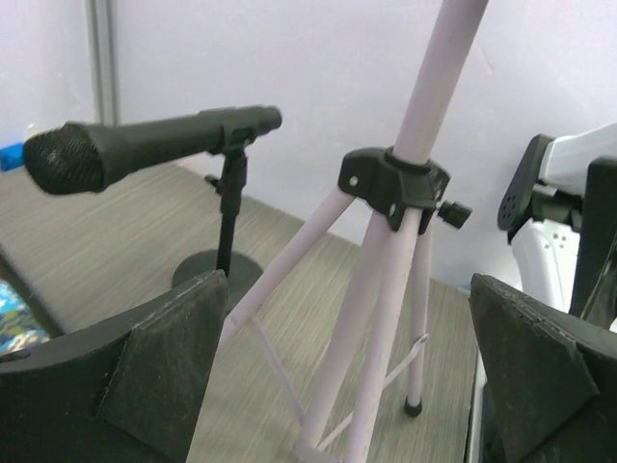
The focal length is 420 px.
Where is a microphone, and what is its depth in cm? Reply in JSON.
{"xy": [80, 156], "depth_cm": 26.7}
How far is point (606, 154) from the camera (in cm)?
38.5
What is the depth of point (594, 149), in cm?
40.5
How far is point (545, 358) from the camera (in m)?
0.093
